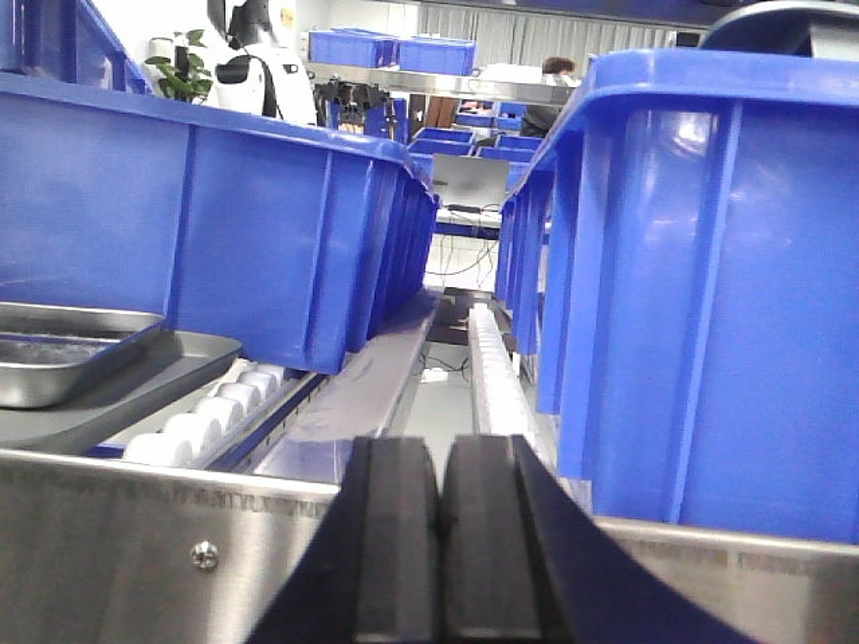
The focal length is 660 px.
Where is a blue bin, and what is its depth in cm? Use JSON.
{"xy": [234, 224], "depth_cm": 46.9}
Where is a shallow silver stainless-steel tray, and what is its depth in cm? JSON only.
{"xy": [58, 349], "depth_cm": 44.3}
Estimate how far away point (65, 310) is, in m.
0.468
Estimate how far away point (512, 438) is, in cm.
11.1
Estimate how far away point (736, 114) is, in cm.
21.1
